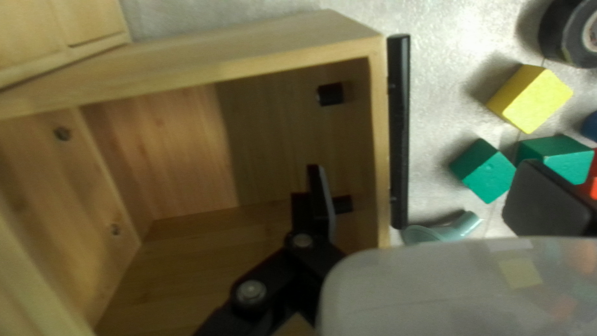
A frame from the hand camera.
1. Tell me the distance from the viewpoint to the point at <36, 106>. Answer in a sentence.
It's about 11.1 cm away.
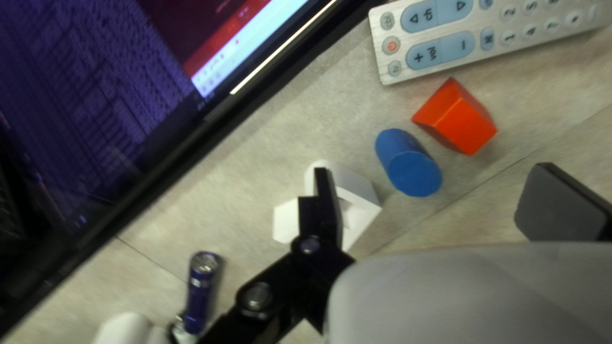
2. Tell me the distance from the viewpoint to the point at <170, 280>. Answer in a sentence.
It's about 33.1 cm away.
